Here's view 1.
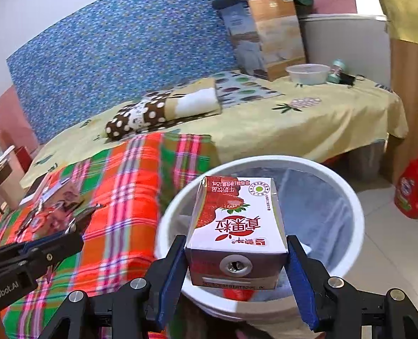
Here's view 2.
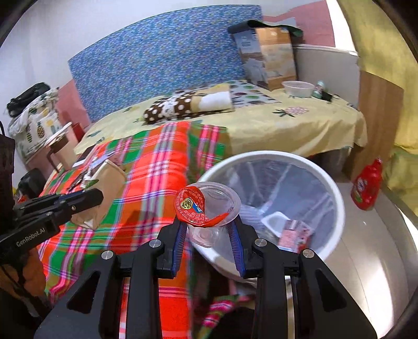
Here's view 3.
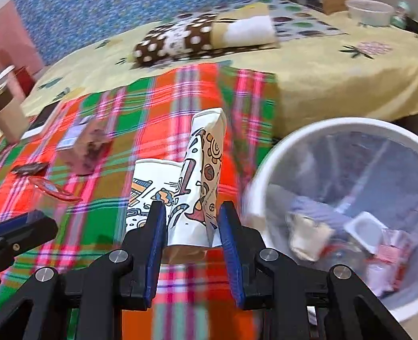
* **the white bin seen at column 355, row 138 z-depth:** 27.8 cm
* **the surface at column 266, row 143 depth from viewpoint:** 45.3 cm
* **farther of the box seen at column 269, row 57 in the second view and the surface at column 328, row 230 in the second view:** the box seen at column 269, row 57 in the second view
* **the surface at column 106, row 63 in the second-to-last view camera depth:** 102.1 cm
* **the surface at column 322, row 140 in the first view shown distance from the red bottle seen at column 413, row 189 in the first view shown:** 45.7 cm
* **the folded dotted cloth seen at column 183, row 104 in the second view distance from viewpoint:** 74.3 cm
